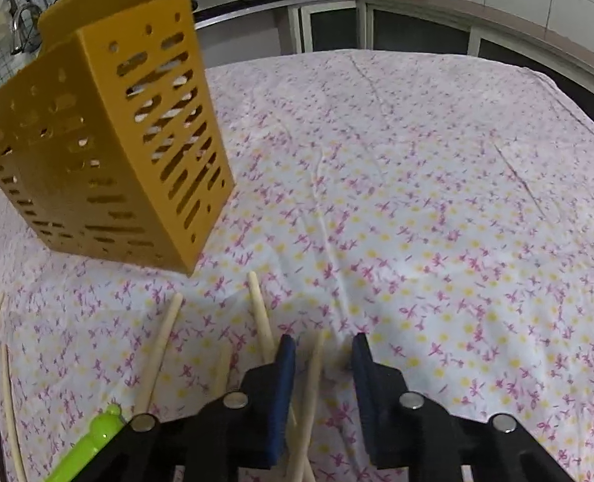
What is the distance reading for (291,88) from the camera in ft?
0.94

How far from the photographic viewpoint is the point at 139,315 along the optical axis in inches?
5.69

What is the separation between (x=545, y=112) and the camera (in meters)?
0.24

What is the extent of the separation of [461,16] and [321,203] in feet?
3.25

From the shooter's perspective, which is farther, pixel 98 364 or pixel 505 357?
pixel 98 364

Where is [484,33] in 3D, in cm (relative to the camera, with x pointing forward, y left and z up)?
(65.9, -54.8, 65.3)

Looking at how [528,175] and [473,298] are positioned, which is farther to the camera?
[528,175]

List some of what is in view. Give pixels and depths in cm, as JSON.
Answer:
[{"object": "holder", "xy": [119, 143], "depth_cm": 9.8}, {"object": "chopstick", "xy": [308, 404], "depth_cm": 10.9}]

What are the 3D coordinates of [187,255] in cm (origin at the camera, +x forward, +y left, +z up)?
(15.3, 5.7, -0.7)

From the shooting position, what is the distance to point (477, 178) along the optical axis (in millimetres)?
178

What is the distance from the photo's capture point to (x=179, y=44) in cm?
11.5

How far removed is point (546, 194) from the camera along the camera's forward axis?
16.2cm

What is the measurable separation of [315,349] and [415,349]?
0.139ft

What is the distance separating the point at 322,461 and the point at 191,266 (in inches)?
4.46

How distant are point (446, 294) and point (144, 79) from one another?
0.16m

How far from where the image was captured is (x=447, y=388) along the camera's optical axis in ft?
0.34

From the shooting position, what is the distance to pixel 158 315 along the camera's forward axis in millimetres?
143

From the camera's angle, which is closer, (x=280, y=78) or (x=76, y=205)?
(x=76, y=205)
